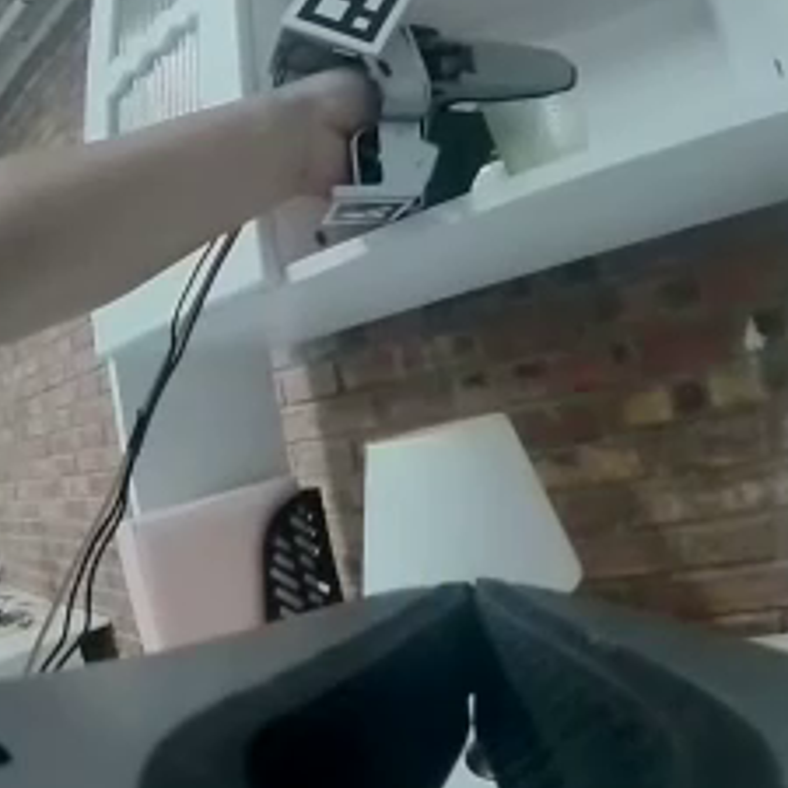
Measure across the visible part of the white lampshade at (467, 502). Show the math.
Physical span ≈ 16.8 cm
Opposite edges: (365, 502), (548, 502)
Span in the image = 548 - 365 = 183 px
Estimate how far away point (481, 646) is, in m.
0.10
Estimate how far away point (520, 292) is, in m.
0.64
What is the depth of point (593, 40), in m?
0.53
